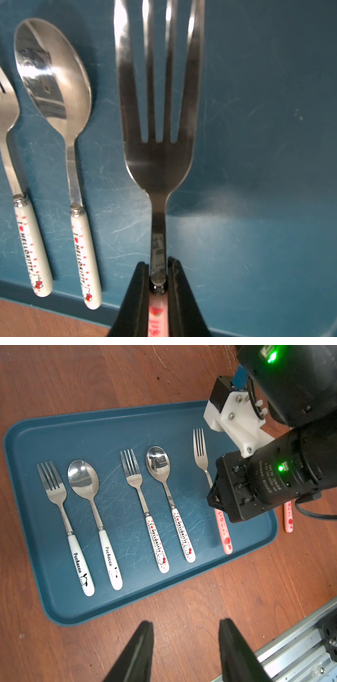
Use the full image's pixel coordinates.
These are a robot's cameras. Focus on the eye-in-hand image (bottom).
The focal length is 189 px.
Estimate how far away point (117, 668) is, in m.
0.06
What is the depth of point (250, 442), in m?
0.20
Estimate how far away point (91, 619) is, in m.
0.24
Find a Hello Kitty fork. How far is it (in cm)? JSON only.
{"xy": [144, 508], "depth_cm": 28.6}
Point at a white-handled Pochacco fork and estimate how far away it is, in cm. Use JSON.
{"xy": [79, 562], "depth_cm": 24.5}
